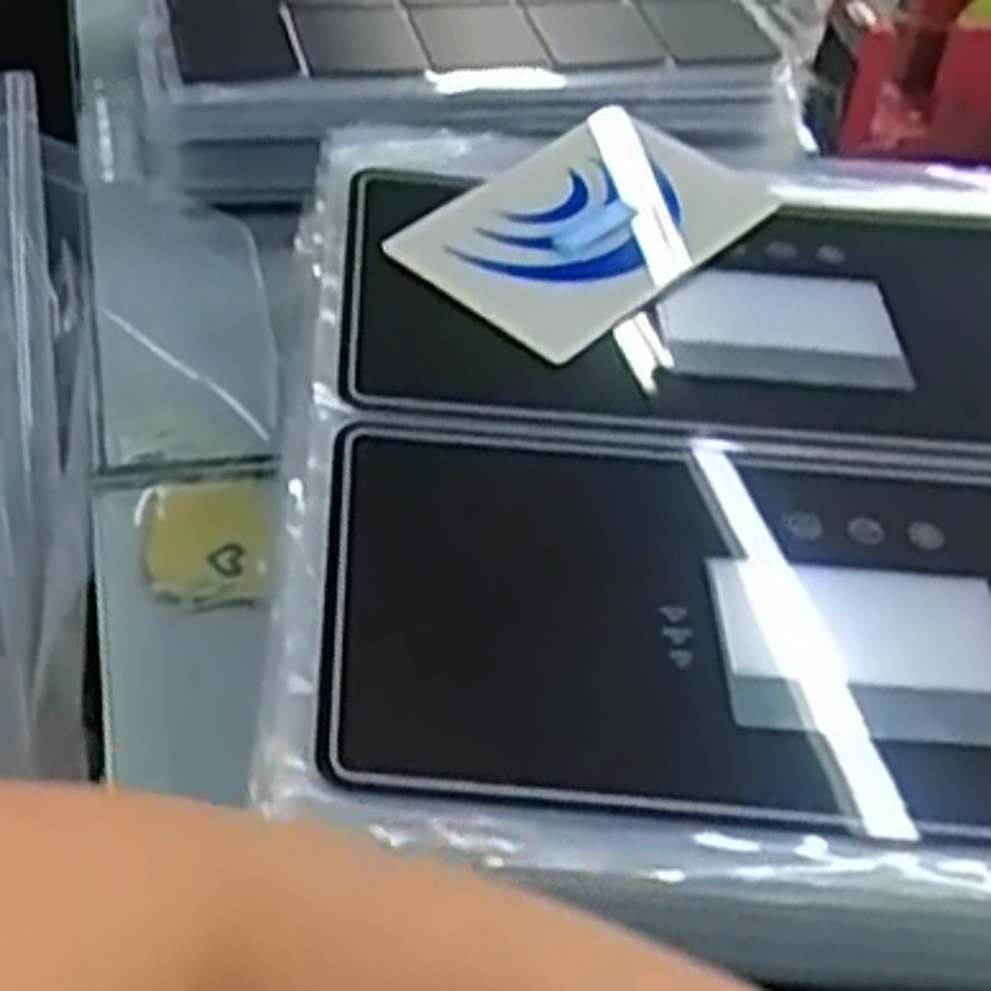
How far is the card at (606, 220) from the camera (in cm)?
54.0
